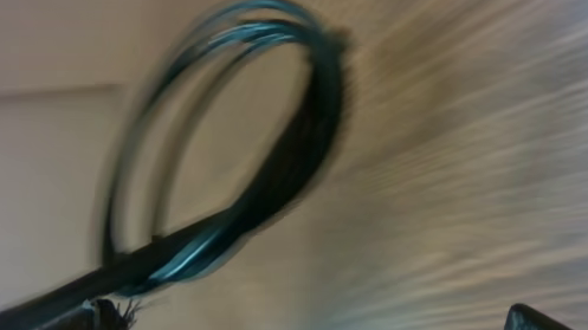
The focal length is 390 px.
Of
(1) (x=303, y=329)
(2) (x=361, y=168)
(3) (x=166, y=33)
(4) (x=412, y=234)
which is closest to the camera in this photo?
(4) (x=412, y=234)

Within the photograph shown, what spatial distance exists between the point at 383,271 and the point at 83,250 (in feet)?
2.62

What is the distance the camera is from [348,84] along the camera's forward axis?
308 millimetres

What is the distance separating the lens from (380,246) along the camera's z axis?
331 mm

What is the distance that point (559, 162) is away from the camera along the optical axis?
0.19 m

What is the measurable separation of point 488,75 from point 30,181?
0.99 metres

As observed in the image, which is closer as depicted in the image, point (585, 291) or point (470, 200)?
point (585, 291)

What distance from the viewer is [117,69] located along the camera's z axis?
0.93 metres

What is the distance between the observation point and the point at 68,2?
67.2 cm

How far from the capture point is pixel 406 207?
29.3 cm

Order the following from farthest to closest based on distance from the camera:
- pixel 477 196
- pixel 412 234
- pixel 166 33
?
pixel 166 33 → pixel 412 234 → pixel 477 196

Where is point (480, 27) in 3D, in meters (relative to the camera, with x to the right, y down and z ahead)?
(0.105, -0.077, 0.211)

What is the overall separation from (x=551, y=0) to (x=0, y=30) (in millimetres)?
815

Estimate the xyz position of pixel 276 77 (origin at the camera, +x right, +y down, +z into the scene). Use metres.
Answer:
(-0.017, -0.087, 0.392)

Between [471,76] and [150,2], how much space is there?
567mm

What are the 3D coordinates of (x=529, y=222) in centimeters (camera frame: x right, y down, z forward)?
(13.9, 3.4, 21.5)

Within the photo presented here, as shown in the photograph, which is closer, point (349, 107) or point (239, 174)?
point (349, 107)

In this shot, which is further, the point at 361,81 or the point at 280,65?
the point at 280,65

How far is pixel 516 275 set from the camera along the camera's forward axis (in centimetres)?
23.0

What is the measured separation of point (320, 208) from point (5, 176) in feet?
2.71

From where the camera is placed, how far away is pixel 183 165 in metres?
0.73

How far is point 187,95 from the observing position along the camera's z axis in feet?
2.01

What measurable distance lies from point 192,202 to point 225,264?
14.4 centimetres
